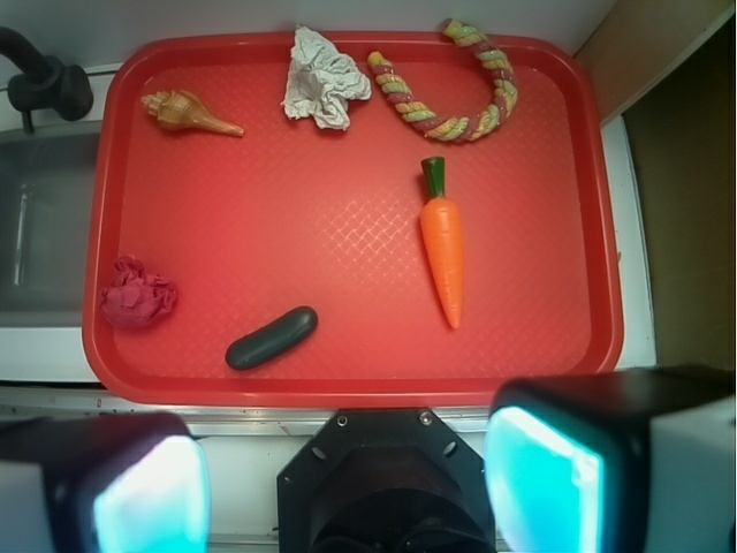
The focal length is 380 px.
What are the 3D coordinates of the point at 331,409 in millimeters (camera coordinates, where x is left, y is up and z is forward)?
(14, -96, 286)

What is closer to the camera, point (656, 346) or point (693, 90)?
point (693, 90)

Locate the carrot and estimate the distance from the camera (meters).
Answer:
(443, 247), 0.290 meters

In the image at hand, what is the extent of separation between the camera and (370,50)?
0.320m

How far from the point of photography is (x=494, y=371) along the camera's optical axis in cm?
29.5

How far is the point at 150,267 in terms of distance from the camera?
302 millimetres

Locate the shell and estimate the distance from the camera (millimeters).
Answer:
(190, 113), 303 millimeters

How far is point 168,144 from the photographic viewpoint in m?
0.315

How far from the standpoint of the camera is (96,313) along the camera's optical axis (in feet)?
0.938

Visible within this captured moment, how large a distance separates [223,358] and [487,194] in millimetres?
251

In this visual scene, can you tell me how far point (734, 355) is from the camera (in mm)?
238

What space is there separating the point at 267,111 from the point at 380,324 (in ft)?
0.664

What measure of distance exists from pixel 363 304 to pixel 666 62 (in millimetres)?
278

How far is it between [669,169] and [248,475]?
41.7cm

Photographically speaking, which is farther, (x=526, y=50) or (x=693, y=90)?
(x=526, y=50)

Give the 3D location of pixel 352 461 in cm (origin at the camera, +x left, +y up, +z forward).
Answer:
(-0.2, -12.2, 25.7)

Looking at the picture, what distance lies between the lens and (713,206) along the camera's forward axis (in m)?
0.248

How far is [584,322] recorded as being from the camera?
0.301m

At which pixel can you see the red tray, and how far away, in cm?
[347, 386], 28.7 cm
